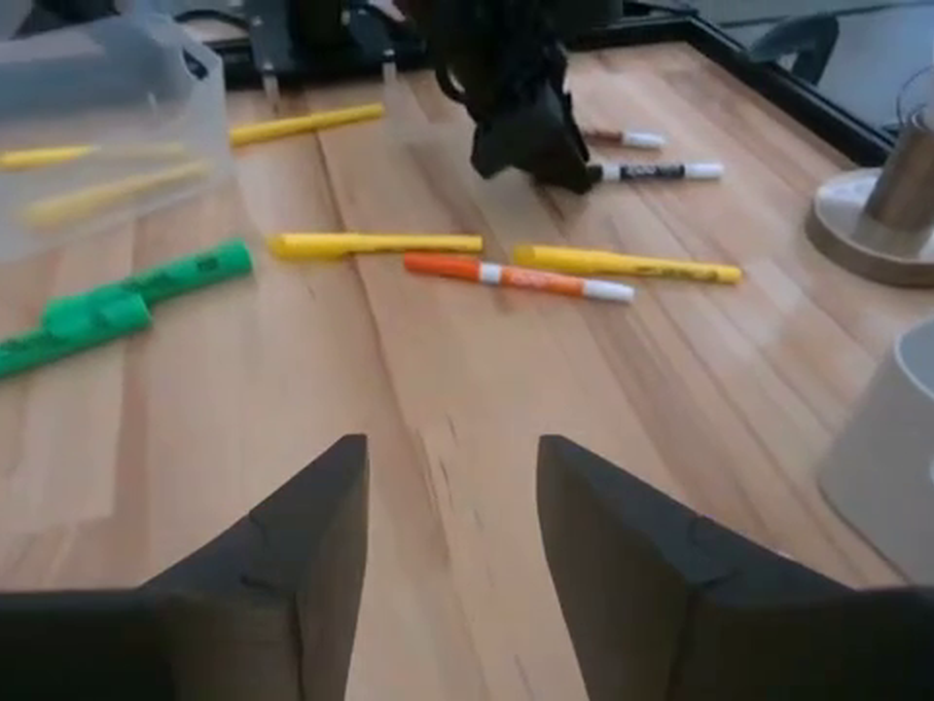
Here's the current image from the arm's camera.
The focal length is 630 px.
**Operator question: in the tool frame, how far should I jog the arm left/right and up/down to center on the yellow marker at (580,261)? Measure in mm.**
Shift 98mm right and 26mm down.

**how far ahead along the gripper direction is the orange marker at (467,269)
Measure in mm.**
Around 276mm to go.

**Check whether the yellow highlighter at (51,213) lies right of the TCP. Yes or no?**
no

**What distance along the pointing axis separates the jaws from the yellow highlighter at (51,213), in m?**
0.302m forward.

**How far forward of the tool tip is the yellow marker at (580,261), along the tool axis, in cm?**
I'd say 28.1cm.

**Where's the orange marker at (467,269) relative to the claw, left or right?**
Right, I think.

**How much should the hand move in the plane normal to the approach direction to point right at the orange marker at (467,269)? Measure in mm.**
Move the gripper 29mm right and 30mm down.

